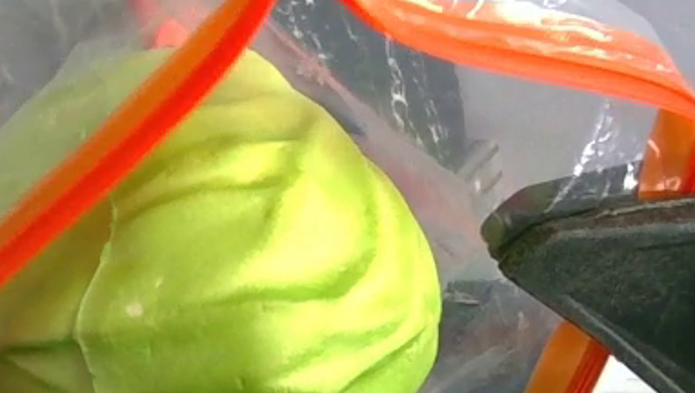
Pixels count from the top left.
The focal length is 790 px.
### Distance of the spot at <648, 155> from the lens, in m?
The spot at <648, 155> lies at roughly 0.157 meters from the camera.

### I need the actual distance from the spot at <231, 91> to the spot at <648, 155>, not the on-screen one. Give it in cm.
The estimated distance from the spot at <648, 155> to the spot at <231, 91> is 8.2 centimeters.

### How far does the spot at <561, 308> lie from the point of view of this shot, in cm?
Along the camera's viewing axis, the spot at <561, 308> is 15.6 centimeters out.

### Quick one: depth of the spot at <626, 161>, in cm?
From the lens, the spot at <626, 161> is about 16.9 centimeters away.

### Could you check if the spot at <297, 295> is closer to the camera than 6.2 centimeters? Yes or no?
No

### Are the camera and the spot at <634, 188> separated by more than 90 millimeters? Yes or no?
Yes

